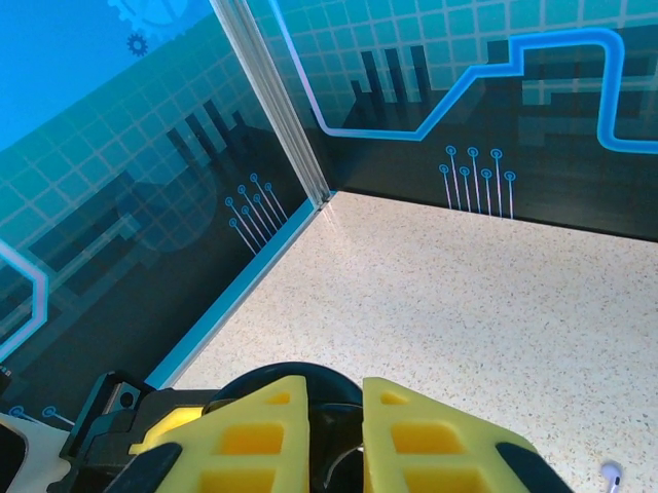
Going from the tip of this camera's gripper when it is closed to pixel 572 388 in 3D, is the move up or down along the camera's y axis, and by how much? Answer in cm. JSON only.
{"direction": "down", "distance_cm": 12.6}

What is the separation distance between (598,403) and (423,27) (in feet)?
1.670

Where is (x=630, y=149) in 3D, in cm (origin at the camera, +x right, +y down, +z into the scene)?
(37.0, -12.5, 49.1)

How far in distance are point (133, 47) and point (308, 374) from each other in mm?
657

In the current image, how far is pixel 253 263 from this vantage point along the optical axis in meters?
0.845

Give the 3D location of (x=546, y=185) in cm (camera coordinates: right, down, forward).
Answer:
(32.1, -9.7, 59.4)

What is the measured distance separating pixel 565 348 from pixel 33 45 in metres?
0.774

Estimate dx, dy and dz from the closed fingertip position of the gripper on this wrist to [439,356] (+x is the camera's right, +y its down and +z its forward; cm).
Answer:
(14.7, 11.0, 45.5)

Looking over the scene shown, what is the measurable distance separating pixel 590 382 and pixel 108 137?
2.370 feet

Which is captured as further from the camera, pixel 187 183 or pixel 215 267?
pixel 215 267

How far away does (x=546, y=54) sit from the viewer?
471 millimetres

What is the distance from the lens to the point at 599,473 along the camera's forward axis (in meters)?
0.401

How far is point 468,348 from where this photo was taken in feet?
1.778

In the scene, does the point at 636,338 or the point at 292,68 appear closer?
the point at 636,338

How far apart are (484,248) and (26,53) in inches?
27.41

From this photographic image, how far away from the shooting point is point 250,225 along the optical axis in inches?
32.70

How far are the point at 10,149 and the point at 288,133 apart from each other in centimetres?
46.6

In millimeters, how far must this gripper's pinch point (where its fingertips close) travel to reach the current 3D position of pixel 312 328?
576

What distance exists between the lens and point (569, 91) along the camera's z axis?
48.6 centimetres

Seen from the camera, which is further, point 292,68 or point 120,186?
point 292,68

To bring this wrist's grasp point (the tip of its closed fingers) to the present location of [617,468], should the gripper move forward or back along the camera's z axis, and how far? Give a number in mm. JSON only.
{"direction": "forward", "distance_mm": 306}

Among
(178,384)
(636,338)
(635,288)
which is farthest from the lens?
(178,384)

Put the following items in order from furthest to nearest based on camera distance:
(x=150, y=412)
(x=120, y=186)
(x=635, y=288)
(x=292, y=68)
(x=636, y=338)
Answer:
(x=292, y=68), (x=120, y=186), (x=635, y=288), (x=636, y=338), (x=150, y=412)

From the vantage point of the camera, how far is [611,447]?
0.413 m

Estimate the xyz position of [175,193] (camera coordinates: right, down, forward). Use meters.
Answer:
(-0.268, -0.099, 0.693)

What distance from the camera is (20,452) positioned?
11.8 centimetres

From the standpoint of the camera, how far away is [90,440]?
0.140m
